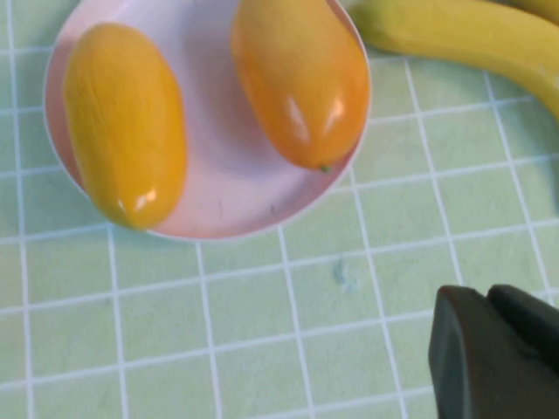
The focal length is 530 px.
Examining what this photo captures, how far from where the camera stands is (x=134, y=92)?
10.61 inches

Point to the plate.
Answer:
[215, 174]

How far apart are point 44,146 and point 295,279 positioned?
17.9 cm

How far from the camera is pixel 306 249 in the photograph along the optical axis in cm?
31.9

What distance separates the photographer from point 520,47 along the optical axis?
31.7 centimetres

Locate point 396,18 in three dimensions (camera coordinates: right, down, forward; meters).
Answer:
(0.074, -0.123, 0.330)

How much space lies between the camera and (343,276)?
31.5 cm

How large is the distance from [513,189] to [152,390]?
24.7 centimetres

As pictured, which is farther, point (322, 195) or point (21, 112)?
point (21, 112)

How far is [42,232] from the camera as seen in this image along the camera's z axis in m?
0.318

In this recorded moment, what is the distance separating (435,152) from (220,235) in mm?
148

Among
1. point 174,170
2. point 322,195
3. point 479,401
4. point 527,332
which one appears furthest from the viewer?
point 322,195

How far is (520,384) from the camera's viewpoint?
0.073m

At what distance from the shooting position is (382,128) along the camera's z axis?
342 mm

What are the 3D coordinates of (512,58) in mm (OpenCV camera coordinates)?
(141, -95, 319)

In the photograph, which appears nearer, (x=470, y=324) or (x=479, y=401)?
(x=479, y=401)

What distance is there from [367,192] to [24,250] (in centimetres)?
21.0

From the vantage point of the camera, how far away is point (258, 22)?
0.295 metres
